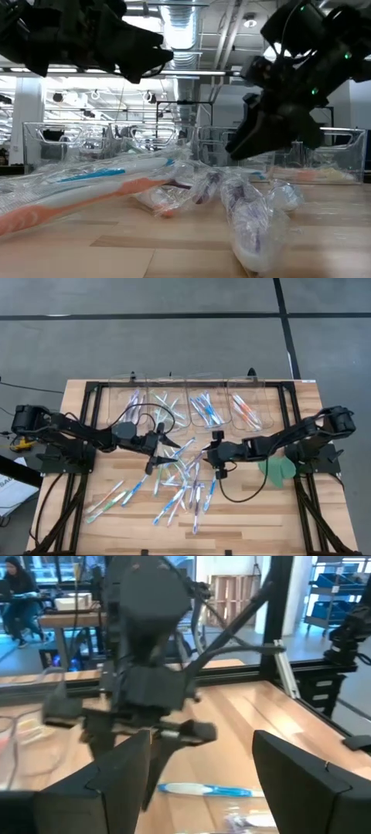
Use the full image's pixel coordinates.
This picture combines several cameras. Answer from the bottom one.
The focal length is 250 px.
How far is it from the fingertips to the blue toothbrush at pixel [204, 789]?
About 23.1 cm.

